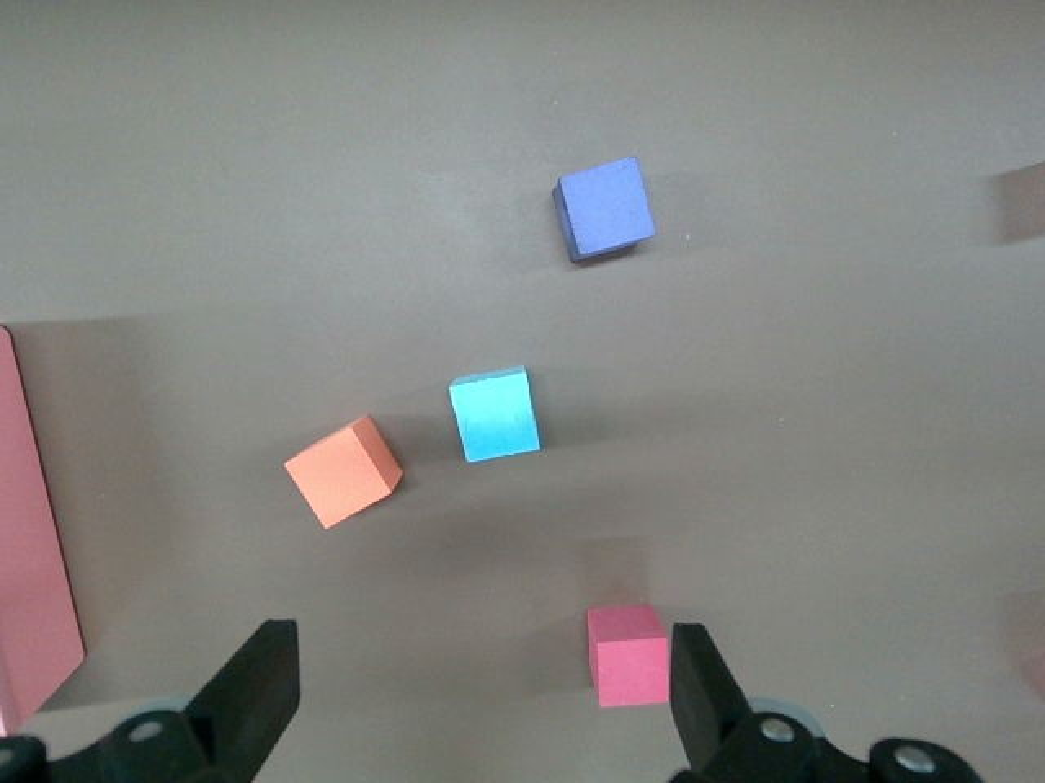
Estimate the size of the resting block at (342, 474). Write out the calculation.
Actual size ~ 7.6 cm
Edges: (305, 497), (388, 448)
Apparent size = sqrt((388 - 305)**2 + (497 - 448)**2) = 96 px
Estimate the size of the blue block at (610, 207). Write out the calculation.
Actual size ~ 6.4 cm
Edges: (561, 221), (646, 197)
Apparent size = sqrt((646 - 561)**2 + (221 - 197)**2) = 88 px
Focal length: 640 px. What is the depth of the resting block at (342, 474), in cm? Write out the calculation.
Depth = focal length * actual size / apparent size = 640 * 7.6 / 96 = 50.7 cm
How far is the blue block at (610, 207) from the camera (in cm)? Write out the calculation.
Depth = focal length * actual size / apparent size = 640 * 6.4 / 88 = 46.5 cm
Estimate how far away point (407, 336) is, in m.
0.53
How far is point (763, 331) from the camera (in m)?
0.54
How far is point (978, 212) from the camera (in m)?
0.54
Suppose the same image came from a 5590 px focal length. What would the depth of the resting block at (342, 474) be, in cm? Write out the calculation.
Depth = focal length * actual size / apparent size = 5590 * 7.6 / 96 = 442.5 cm
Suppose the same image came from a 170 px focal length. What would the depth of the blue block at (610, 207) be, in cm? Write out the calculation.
Depth = focal length * actual size / apparent size = 170 * 6.4 / 88 = 12.4 cm
